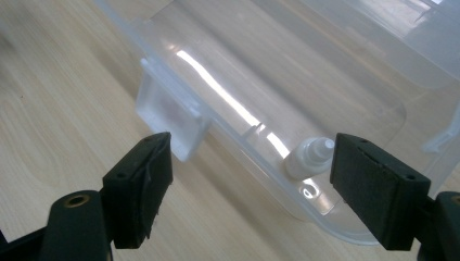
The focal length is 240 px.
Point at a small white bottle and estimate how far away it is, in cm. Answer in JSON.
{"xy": [309, 158], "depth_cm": 18.0}
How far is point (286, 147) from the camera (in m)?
0.249
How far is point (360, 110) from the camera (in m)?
0.260
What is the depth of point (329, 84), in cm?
27.1
